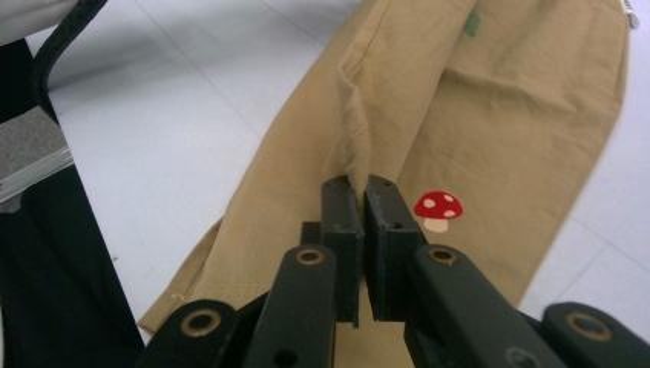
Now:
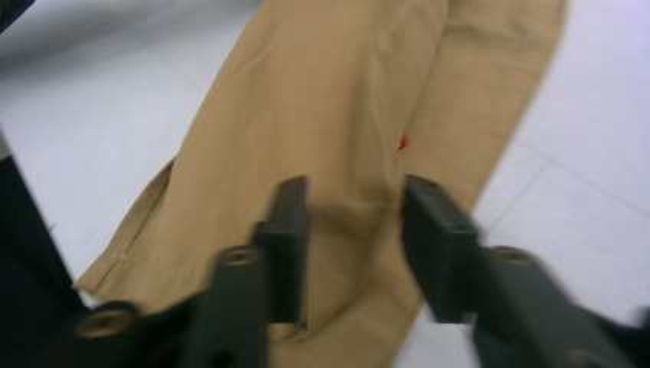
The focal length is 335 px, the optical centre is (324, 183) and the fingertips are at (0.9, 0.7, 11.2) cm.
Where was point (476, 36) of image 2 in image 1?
[531, 104]
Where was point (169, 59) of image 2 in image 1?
[228, 98]
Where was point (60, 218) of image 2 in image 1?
[122, 250]
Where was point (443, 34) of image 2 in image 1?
[499, 99]
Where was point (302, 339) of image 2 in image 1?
out of view
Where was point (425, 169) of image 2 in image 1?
[480, 242]
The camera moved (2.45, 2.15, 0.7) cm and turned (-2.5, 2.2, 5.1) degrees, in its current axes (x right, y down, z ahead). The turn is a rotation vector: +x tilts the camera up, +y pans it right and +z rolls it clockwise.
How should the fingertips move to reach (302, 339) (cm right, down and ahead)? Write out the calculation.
In image 1: out of view, so can't triangulate
Depth by eye ~ 11.7 cm
Right of the camera = (x - centre x) * depth / focal length = (302 - 324) * 11.7 / 335 = -0.8 cm
Down from the camera = (y - centre y) * depth / focal length = (339 - 183) * 11.7 / 335 = 5.4 cm
Offset = (right, down, depth) - fingertips = (-0.8, 5.4, 11.7) - (0.9, 0.7, 11.2) = (-1.7, 4.7, 0.5) cm
Would the fingertips close on that exact spot? no
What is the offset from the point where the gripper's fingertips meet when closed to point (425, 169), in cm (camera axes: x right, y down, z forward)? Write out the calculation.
In image 1: (480, 242)
Lens distortion: small
With the camera's turn undone = (480, 242) rotated by (2.5, -2.2, -5.1) degrees = (468, 213)
Parallax in y = 213 - 169 = 44 px
Pixels from centre = 213 - 183 = 30 px
Depth = (focal length * move down - pixels from centre * move ahead) / parallax = (335 * 2.15 - 30 * 0.7) / 44 = (720.25 - 21) / 44 = 699.25 / 44 = 15.9 cm
Right of the camera = (x - centre x) * depth / focal length = (425 - 324) * 15.9 / 335 = 4.8 cm
Down from the camera = (y - centre y) * depth / focal length = (169 - 183) * 15.9 / 335 = -0.7 cm
Offset = (right, down, depth) - fingertips = (4.8, -0.7, 15.9) - (0.9, 0.7, 11.2) = (3.9, -1.4, 4.7) cm
Would the fingertips close on that exact spot? no
